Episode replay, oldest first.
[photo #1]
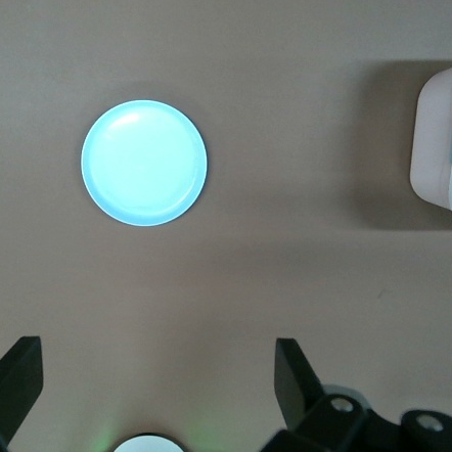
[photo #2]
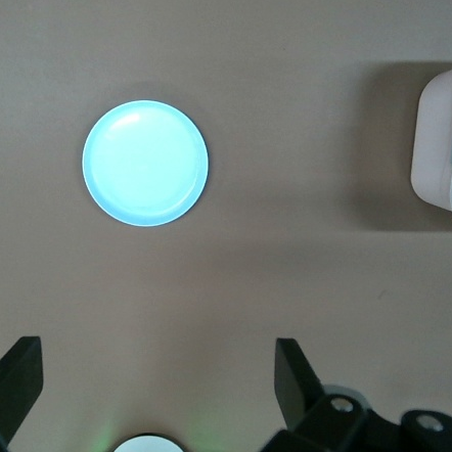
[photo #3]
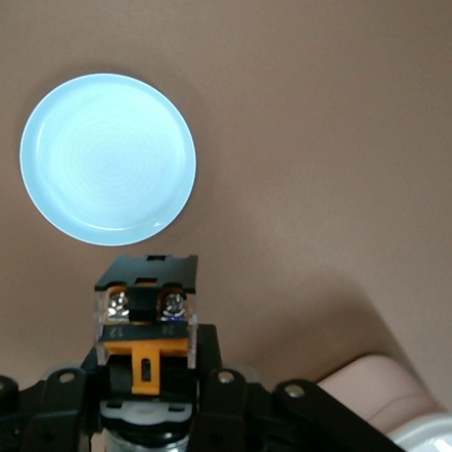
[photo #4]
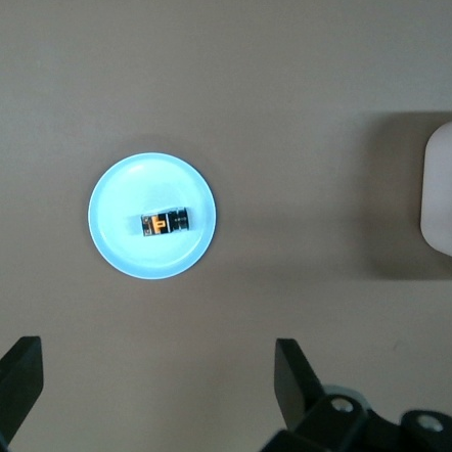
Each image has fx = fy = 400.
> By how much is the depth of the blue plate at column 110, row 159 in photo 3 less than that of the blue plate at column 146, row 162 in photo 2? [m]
0.164 meters
